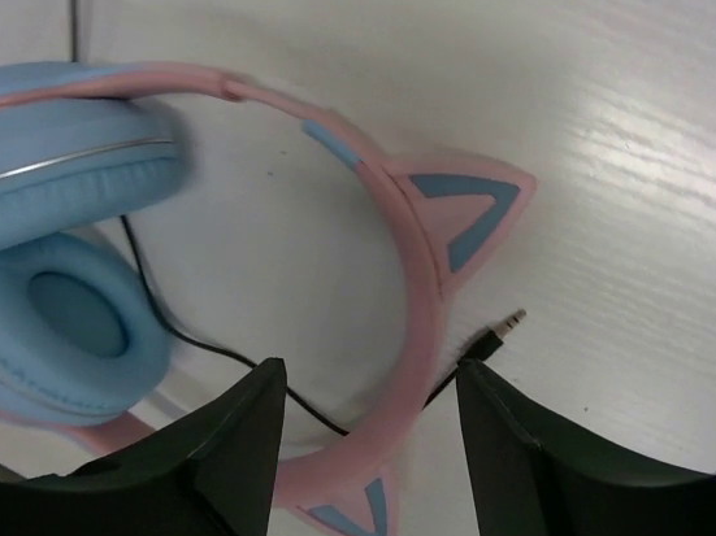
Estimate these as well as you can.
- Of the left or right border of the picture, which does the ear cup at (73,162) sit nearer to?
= left
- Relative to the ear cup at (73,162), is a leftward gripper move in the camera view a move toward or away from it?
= toward
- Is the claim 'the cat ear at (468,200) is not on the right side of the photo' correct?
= no
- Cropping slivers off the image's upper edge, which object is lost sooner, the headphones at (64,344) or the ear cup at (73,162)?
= the ear cup
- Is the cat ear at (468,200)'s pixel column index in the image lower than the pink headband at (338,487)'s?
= no
